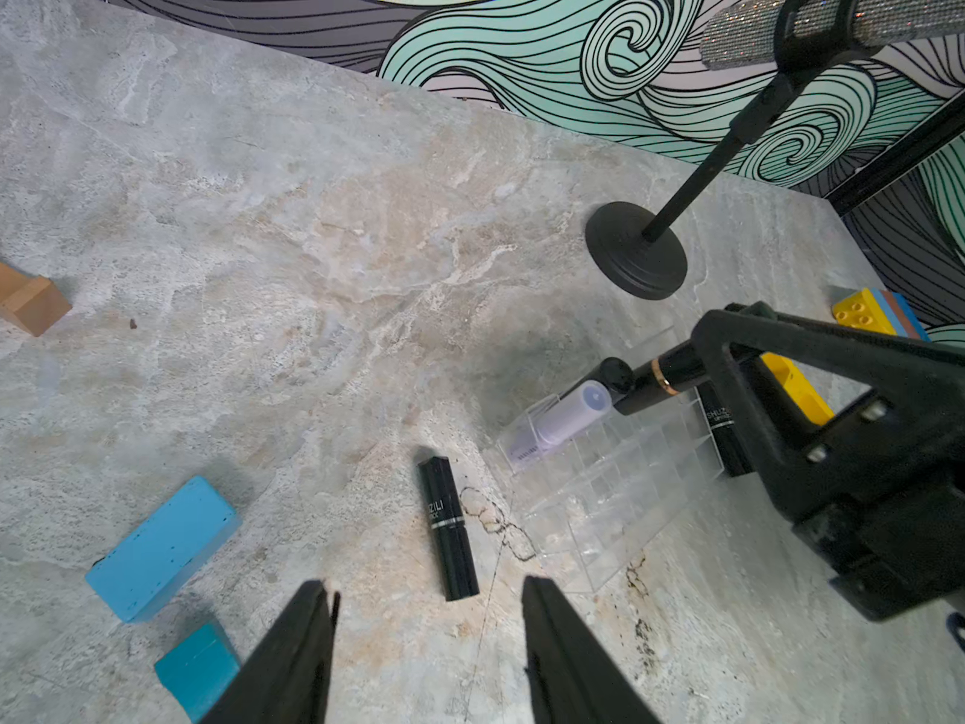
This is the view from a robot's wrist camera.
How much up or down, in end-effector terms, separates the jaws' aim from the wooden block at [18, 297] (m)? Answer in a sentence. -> I'd say 0.021 m up.
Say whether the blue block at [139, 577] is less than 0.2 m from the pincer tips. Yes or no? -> Yes
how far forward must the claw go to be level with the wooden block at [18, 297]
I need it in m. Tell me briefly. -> Estimated 0.150 m.
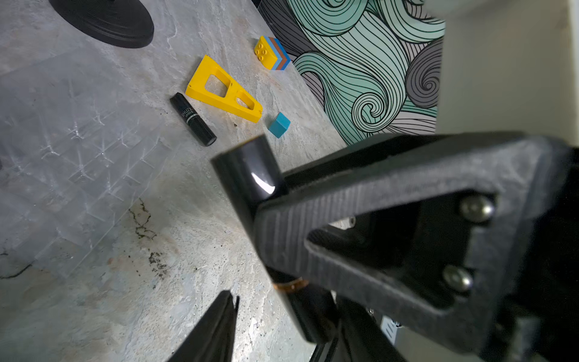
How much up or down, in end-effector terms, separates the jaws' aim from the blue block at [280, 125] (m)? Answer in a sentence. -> I'd say 0.007 m up.
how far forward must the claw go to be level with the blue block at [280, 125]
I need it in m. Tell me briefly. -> Estimated 0.332 m.
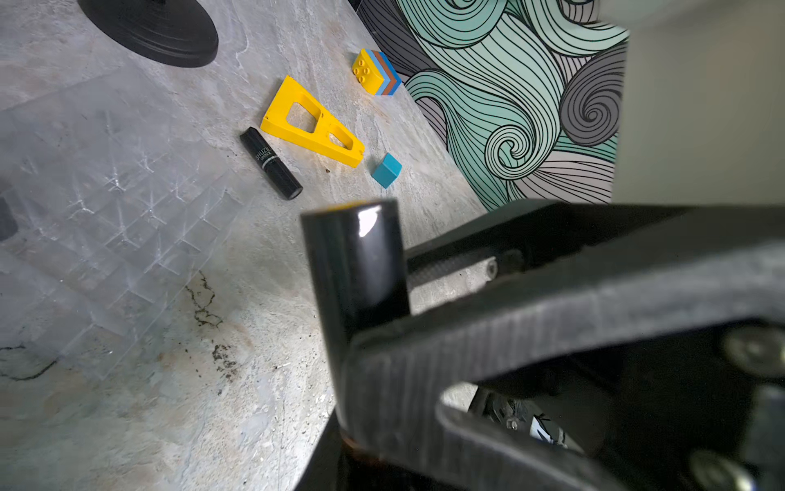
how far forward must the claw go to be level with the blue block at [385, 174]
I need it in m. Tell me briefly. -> Estimated 0.334 m.
